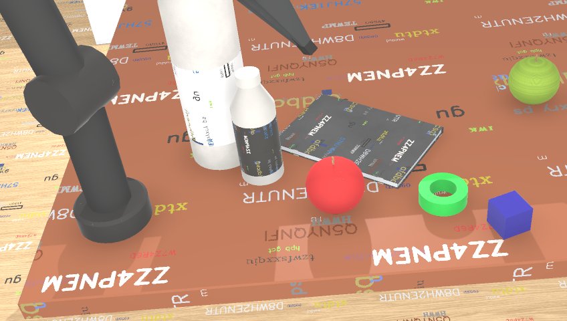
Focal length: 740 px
(1) Work out how far the bottle at x=256, y=129 is from the camera's viewpoint. [cm] Use a full sentence.
Solution: The bottle at x=256, y=129 is at a depth of 89.9 centimeters.
(2) Which has more distance from the camera: the surface at x=123, y=143 or the block at x=509, y=215? Use a full sentence.
Solution: From the camera's viewpoint, the farther of the block at x=509, y=215 and the surface at x=123, y=143 is the surface at x=123, y=143.
(3) Measure the straight-line distance from the surface at x=9, y=61 to the bottle at x=256, y=129. [cm] Use a full sentence.
Solution: As the crow flies, the surface at x=9, y=61 to the bottle at x=256, y=129 is 213.4 centimeters.
(4) What's the z-distance of the book at x=361, y=138 from the camera, in cm? Use a full sentence.
Solution: The distance between the camera and the book at x=361, y=138 comes out to 99.2 centimeters.
(5) From this vantage point, how far off is the surface at x=435, y=58, in cm? Use a full sentence.
Solution: The camera is separated from the surface at x=435, y=58 by 114.8 centimeters.
